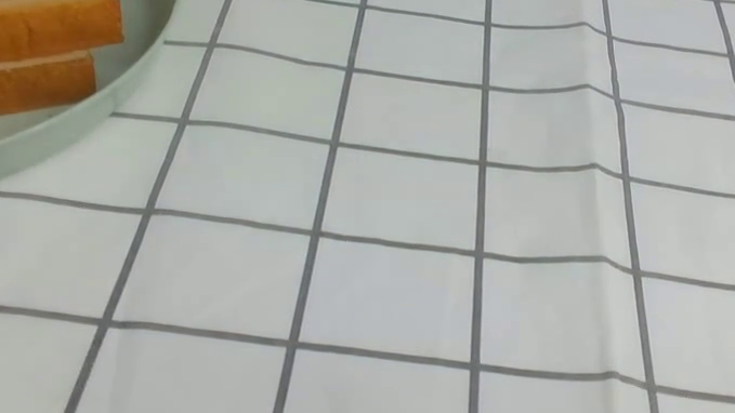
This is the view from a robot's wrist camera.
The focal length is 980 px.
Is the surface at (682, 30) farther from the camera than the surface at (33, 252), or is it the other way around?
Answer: The surface at (682, 30)
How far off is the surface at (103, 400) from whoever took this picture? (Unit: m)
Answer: 0.237 m
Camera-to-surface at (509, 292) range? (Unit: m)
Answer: 0.266 m
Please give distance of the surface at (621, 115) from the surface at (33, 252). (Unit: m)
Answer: 0.188 m
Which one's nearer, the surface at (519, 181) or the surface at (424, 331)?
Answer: The surface at (424, 331)
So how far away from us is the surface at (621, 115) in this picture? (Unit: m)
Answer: 0.325 m
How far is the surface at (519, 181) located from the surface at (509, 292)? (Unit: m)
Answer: 0.046 m
